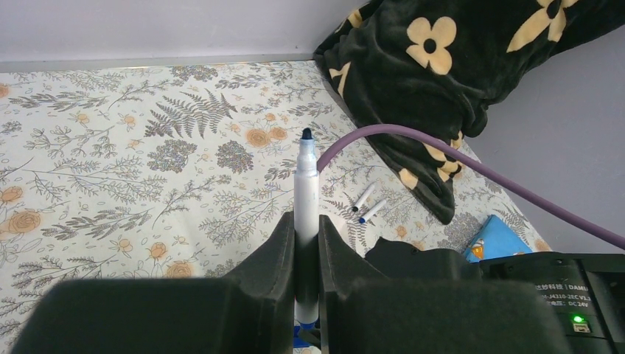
Tell me the distance from the camera to the surface at (589,304). (Unit: millimetres) Answer: 183 millimeters
does the surface at (15,198) sit closer to the lens than the surface at (40,71) does Answer: yep
What's the depth of the surface at (320,217) in this frame in millimetres? Answer: 133 millimeters
How much is the distance from the surface at (336,181) to the surface at (589,304) in millimetres? Answer: 391 millimeters
Given 700 millimeters, is the surface at (336,181) nearer the camera than that? Answer: yep
How much distance separates the camera from the surface at (440,88) in millimetres? Answer: 567 millimeters
How far away from the viewer does the surface at (214,113) sit in millimetres? Answer: 531 millimeters
